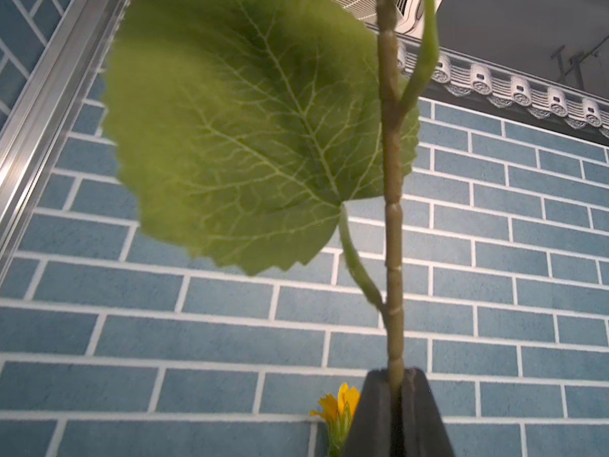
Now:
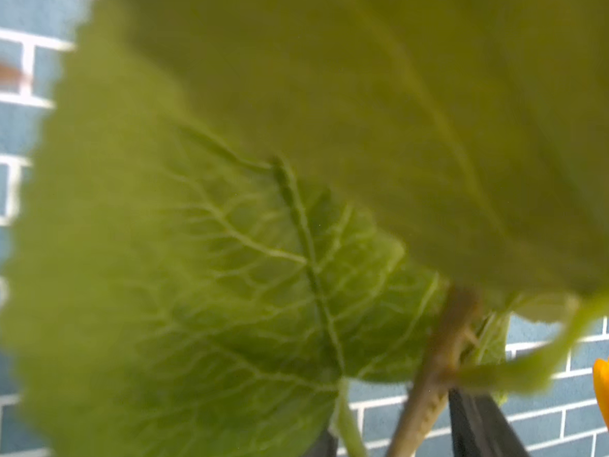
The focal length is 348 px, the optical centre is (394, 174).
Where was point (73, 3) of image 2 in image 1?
[196, 329]
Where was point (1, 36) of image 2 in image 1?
[143, 364]
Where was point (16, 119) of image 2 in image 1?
[137, 436]
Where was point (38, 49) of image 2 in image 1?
[165, 371]
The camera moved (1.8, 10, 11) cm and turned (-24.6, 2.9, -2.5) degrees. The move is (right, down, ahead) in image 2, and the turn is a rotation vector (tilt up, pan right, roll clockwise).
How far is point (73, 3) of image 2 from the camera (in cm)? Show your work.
Same point in image 1: (196, 329)
Lens distortion: small, but non-square pixels can throw off triangulation
Depth ~ 26.0 cm
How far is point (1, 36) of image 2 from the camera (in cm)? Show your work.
Same point in image 1: (143, 364)
Lens distortion: small, but non-square pixels can throw off triangulation
Depth ~ 24.6 cm
